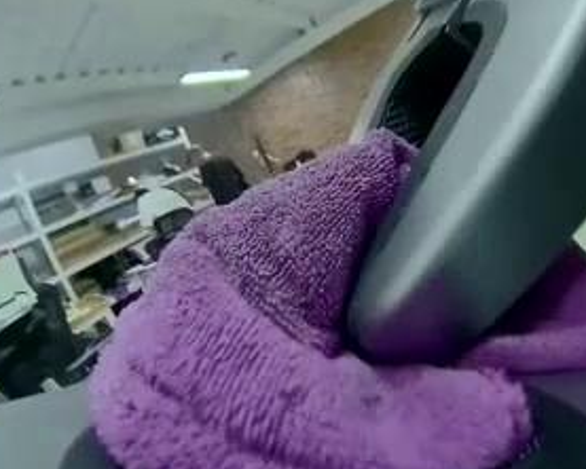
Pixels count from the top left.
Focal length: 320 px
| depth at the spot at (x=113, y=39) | 2.692 m. |
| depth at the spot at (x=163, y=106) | 4.300 m. |
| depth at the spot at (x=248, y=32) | 3.805 m. |
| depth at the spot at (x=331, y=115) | 4.532 m. |
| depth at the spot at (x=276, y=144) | 5.271 m. |
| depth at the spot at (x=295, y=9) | 3.682 m. |
